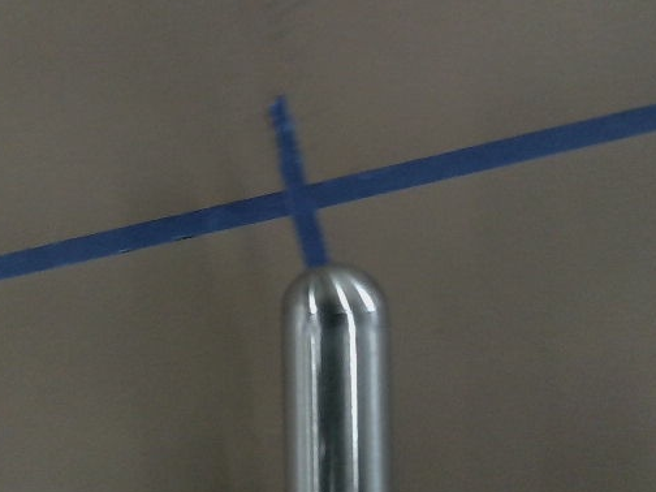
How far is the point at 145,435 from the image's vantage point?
0.231 metres

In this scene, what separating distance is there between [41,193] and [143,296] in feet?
0.193

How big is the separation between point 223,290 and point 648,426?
16.4 cm

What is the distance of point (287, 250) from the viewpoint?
232mm

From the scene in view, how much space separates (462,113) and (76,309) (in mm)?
168

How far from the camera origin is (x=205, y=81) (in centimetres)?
23.5

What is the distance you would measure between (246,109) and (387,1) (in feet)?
0.225

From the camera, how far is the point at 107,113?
0.774 feet

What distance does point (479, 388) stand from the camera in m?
0.229

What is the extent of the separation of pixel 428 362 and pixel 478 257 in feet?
0.143

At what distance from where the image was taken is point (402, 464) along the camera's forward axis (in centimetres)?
22.9

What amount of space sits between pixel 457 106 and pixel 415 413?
11.7 centimetres

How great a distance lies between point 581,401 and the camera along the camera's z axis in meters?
0.228

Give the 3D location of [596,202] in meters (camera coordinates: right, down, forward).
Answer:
(0.100, -0.016, 0.230)

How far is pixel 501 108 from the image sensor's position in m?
0.231

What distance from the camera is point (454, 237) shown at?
0.757 feet

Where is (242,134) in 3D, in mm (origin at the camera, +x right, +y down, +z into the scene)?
(-33, -43, 234)

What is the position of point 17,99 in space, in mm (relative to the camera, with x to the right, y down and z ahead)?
(-125, -59, 237)
